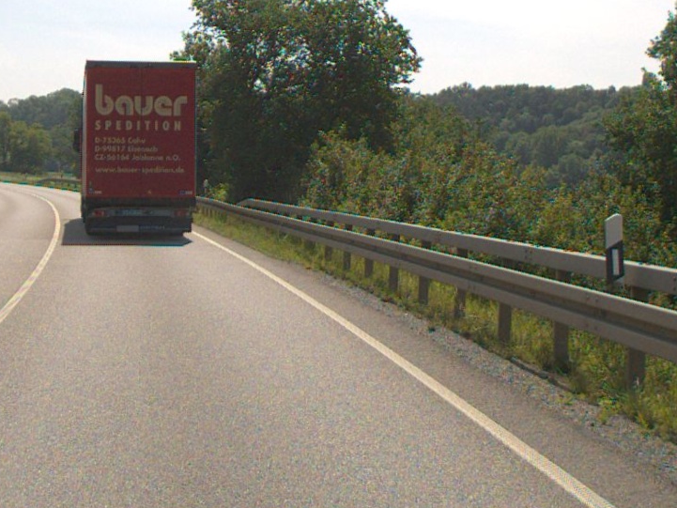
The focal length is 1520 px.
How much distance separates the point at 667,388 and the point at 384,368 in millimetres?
2359

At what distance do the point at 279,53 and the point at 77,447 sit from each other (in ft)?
174

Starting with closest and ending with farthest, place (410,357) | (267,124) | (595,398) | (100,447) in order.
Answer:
(100,447) → (595,398) → (410,357) → (267,124)

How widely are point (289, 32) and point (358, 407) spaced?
4980 cm

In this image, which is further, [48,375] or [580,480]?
[48,375]

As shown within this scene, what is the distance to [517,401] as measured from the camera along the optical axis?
33.5 feet

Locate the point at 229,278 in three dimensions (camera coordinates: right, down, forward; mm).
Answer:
(-1522, 327, 21181)

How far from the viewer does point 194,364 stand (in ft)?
38.5

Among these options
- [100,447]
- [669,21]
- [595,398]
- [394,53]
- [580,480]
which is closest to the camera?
[580,480]

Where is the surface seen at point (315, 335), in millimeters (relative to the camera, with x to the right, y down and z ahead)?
(-213, 712, 14058)

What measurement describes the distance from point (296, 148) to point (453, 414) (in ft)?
158

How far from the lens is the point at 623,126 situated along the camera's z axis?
4226 centimetres

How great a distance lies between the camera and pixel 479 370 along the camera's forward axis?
11679 millimetres

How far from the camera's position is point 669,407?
33.1 feet

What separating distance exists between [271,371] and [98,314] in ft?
15.2

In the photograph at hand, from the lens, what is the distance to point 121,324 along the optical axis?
48.1ft

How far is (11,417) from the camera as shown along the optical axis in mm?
9192

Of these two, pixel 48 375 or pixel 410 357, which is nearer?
pixel 48 375

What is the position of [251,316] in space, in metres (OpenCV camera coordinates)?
(-0.90, 0.62, 15.64)

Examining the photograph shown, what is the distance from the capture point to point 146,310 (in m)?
16.1

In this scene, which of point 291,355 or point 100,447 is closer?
point 100,447

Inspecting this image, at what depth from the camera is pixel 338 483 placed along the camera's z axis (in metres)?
7.37

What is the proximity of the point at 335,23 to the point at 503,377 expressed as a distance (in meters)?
49.4
